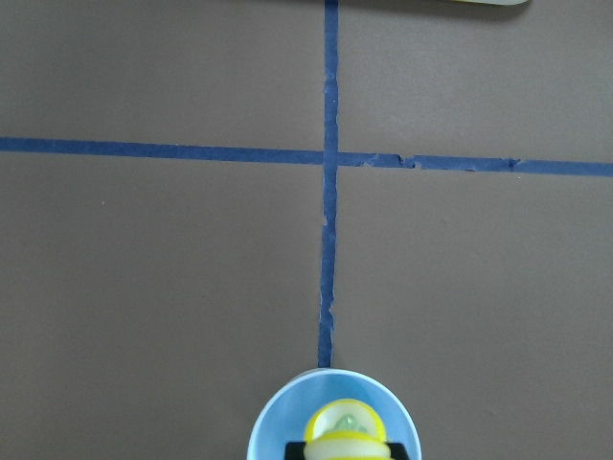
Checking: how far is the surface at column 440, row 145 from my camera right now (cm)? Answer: 30.9 cm
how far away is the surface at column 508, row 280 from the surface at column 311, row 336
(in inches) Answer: 5.4 in
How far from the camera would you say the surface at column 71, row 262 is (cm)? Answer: 28.5 cm
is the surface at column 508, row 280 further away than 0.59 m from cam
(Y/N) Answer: N
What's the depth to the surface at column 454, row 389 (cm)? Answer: 28.1 cm
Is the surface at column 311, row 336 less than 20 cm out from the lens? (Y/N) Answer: N
